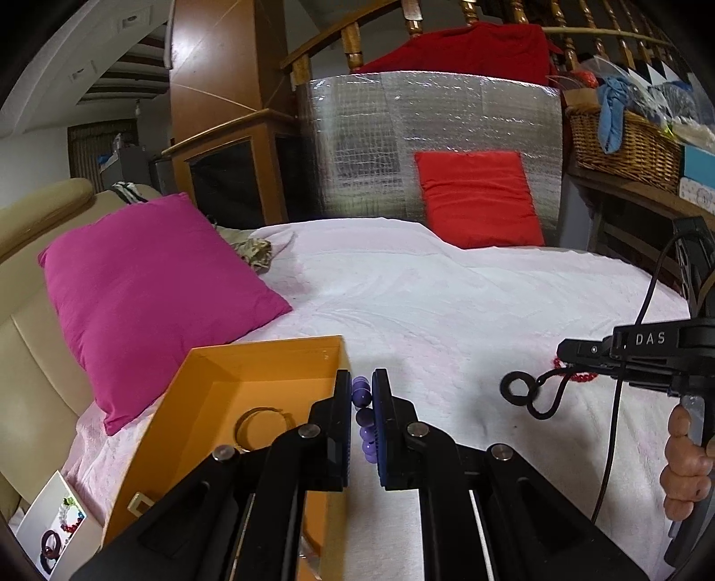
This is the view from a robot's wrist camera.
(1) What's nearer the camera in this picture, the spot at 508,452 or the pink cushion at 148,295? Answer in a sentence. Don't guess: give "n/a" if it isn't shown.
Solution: For the spot at 508,452 versus the pink cushion at 148,295, closer to the camera is the spot at 508,452.
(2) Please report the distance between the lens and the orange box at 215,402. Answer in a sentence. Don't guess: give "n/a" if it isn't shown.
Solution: The estimated depth of the orange box at 215,402 from the camera is 29.6 cm.
